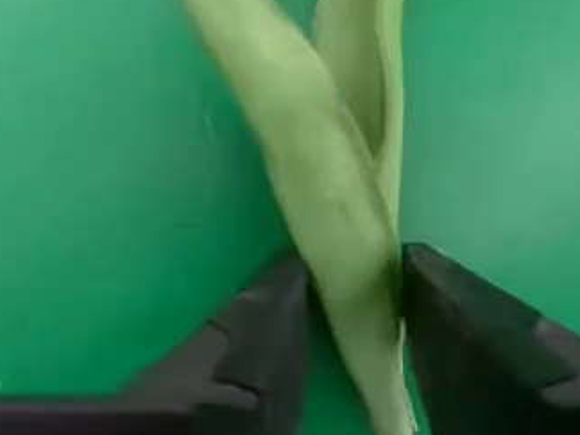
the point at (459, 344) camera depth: 8 cm.
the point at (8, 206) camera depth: 11 cm.
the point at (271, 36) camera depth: 10 cm.
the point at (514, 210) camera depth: 11 cm.
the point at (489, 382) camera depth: 7 cm.
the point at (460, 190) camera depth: 11 cm.
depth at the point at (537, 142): 11 cm.
